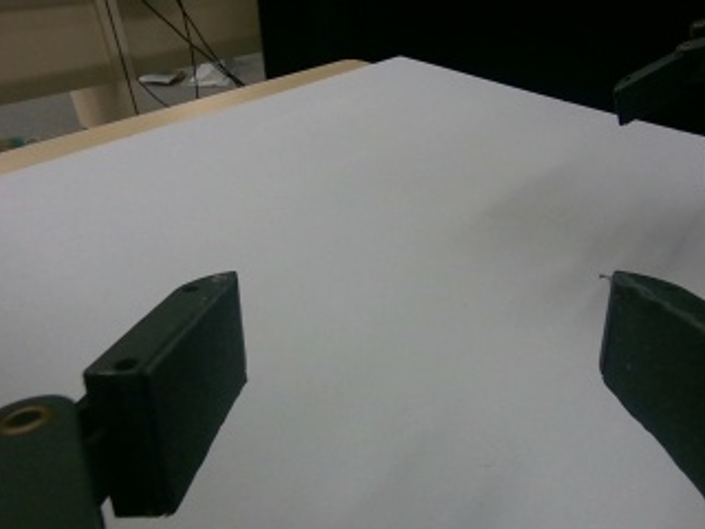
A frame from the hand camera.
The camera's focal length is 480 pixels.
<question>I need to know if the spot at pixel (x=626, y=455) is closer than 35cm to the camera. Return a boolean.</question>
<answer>True</answer>
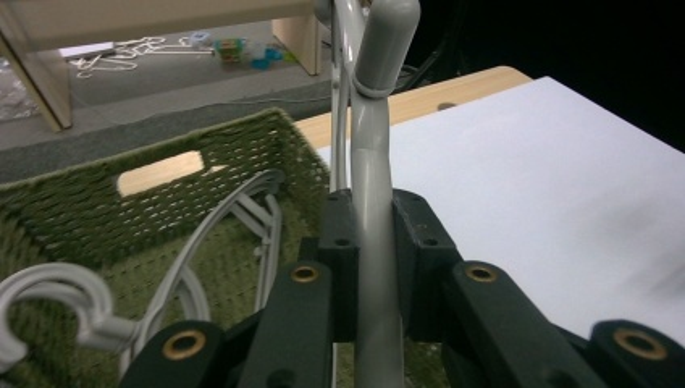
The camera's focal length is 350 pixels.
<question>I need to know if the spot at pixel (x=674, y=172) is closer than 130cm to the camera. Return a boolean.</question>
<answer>True</answer>
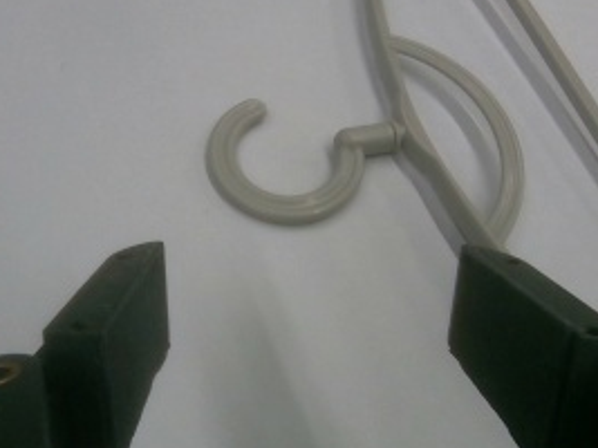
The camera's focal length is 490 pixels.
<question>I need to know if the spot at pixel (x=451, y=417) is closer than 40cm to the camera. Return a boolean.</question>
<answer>True</answer>
